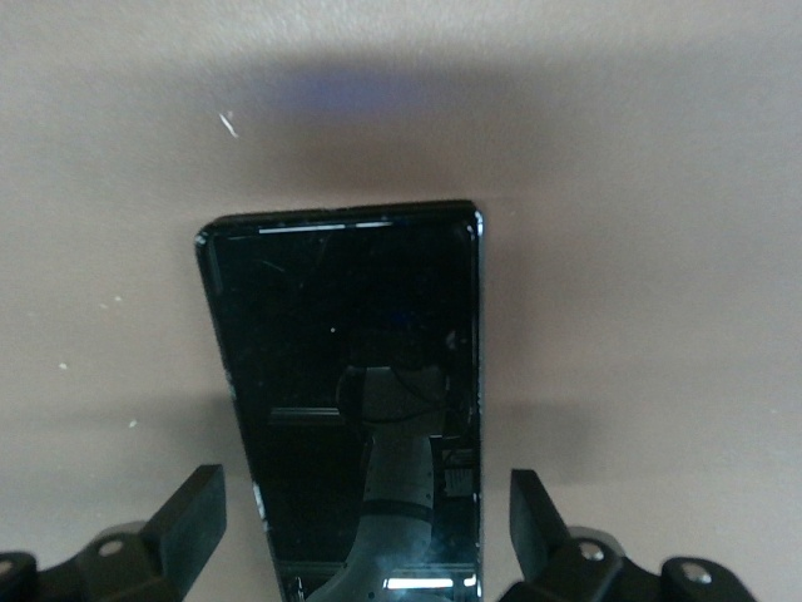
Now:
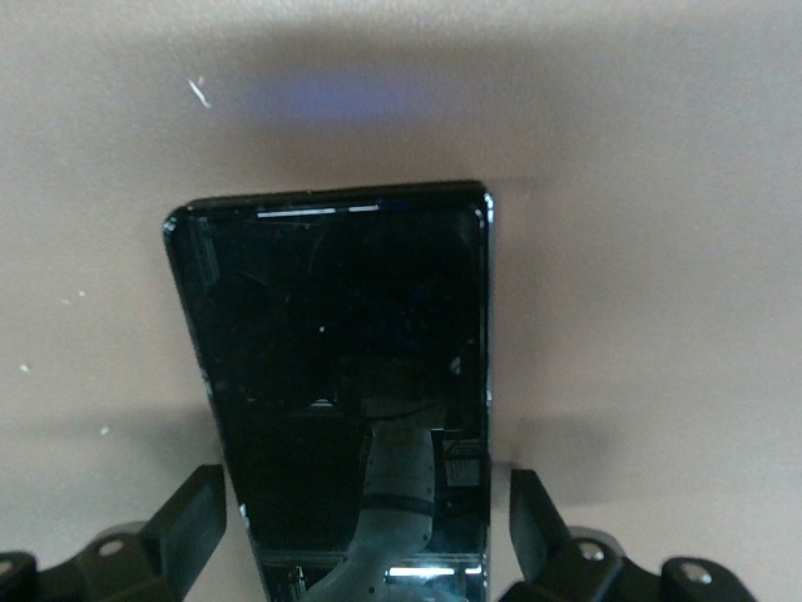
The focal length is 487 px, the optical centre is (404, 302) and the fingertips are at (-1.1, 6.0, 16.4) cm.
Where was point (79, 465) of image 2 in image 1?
[107, 456]
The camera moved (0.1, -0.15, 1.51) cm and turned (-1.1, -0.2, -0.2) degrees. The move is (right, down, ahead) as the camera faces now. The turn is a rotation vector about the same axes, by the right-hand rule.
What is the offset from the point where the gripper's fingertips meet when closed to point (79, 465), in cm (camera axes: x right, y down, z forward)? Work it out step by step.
Match in image 1: (107, 456)
Lens distortion: small
Without the rotation = (107, 456) rotated by (1.1, 0.2, 0.2) degrees = (111, 444)
Shift in x = 111 - 79 = 32 px
Pixels from centre = 111 - 404 = -293 px
Depth = (focal length × move right - pixels from centre × move ahead) / shift = (487 × 0.1 - (-293) × 1.51) / 32 = (48.7 - (-442.43)) / 32 = 491.13 / 32 = 15.3 cm
Right of the camera = (x - centre x) × depth / focal length = (79 - 404) × 15.3 / 487 = -10.2 cm
Down from the camera = (y - centre y) × depth / focal length = (465 - 302) × 15.3 / 487 = 5.1 cm
Offset = (right, down, depth) - fingertips = (-10.2, 5.1, 15.3) - (-1.1, 6.0, 16.4) = (-9.1, -0.9, -1.1) cm
Is that point where the fingertips would close? no
